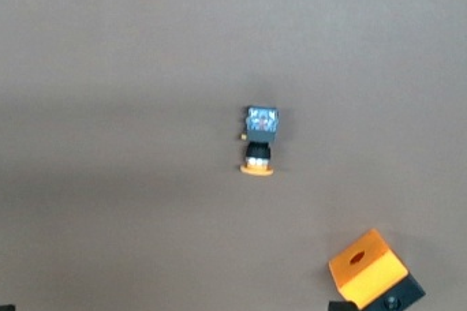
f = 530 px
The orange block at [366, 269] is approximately 0.071 m in width.
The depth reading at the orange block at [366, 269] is 0.572 m.
